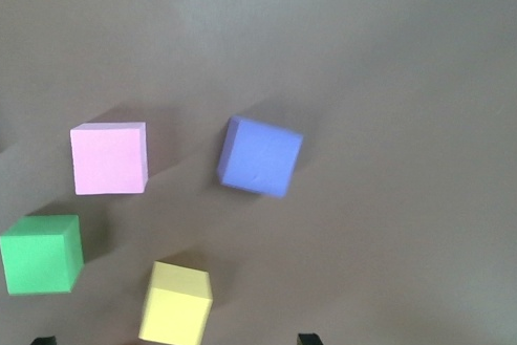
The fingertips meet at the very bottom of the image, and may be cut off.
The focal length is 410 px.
Laterally, the pink block at (108, 150) lies away from the gripper tips by 2.9 inches left.
For the fingers to line up with the green block at (42, 256), the hand should shift 5.5 inches left.
Compared with the jaws, the yellow cube is off to the left.
Depth-wise, along the approach, the pink block at (108, 150) lies in front of the fingers by 8.2 inches.
The along-axis distance from the fingertips to the yellow cube works out to 9.2 inches.
